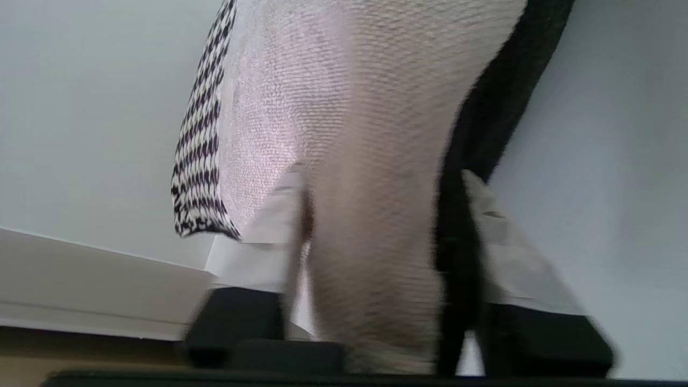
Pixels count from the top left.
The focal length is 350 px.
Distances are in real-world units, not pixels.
| Euclidean distance point 85,93 to point 176,61 | 12.3 cm. |
| point 176,61 z distance from camera | 50.1 cm. |
| sensor-to-point 23,164 distance | 41.5 cm. |
| distance from camera to point 113,72 | 45.9 cm. |
| depth of point 108,243 | 47.0 cm. |
| point 37,114 range from camera | 41.8 cm. |
| direct distance point 113,72–point 37,114 | 10.1 cm. |
